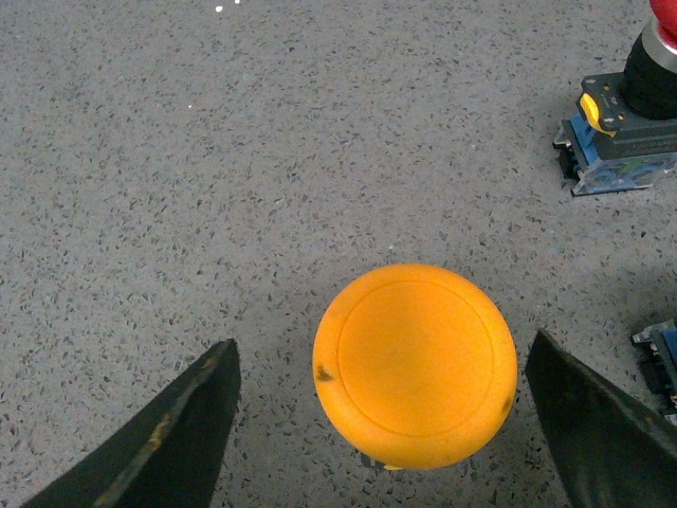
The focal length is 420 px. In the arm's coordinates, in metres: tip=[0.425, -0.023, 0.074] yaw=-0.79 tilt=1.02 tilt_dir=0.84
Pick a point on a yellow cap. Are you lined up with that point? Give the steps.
Yellow cap: pixel (415, 359)
Going straight down, the gripper lands at: (375, 349)
Offset right in the image: about 0.007 m
Offset up in the image: about -0.008 m
Image right, in the arm's axes = (cos(yaw), sin(yaw)) = (cos(-0.79), sin(-0.79)) = (0.704, -0.710)
Image up, in the arm's axes = (-sin(yaw), cos(yaw)) = (0.710, 0.704)
Move = offset right * image right + offset up * image up = 0.007 * (0.704, -0.710) + (-0.008) * (0.710, 0.704) = (-0.001, -0.011) m
New position = tip + move = (0.425, -0.023) + (-0.001, -0.011) = (0.424, -0.034) m
Distance to move = sqrt((-0.001)^2 + (-0.011)^2) = 0.011 m
Lined up (within 0.02 m)? 0.011 < 0.02, so yes
